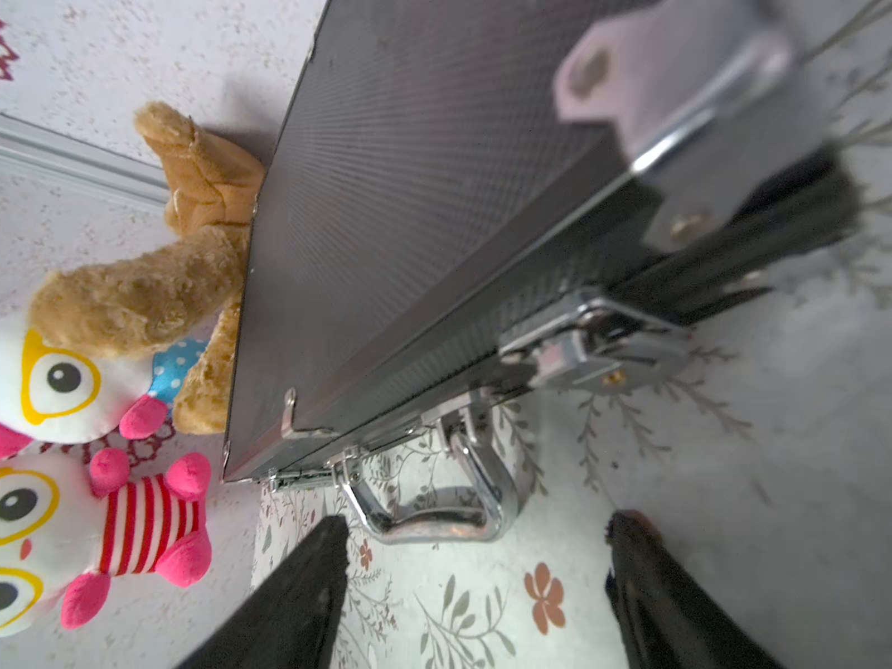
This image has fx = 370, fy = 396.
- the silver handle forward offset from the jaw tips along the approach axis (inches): 1.2
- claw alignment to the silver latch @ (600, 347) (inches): right 0.9 and up 2.1
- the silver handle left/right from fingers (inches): left 0.4
